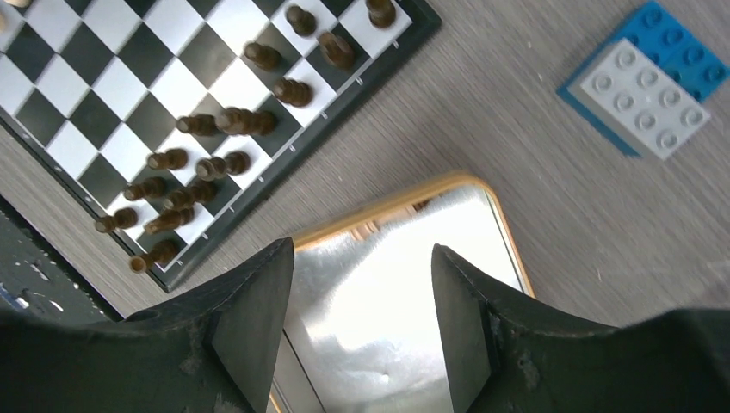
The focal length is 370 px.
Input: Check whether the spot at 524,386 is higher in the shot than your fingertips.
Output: No.
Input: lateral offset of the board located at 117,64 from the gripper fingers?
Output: Roughly 17.2 cm left for the board located at 117,64.
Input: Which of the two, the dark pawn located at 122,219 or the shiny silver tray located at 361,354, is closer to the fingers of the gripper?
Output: Nearer: the shiny silver tray
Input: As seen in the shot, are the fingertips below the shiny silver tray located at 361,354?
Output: No.
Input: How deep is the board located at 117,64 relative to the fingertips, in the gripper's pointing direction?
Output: 15.8 cm along the approach axis.
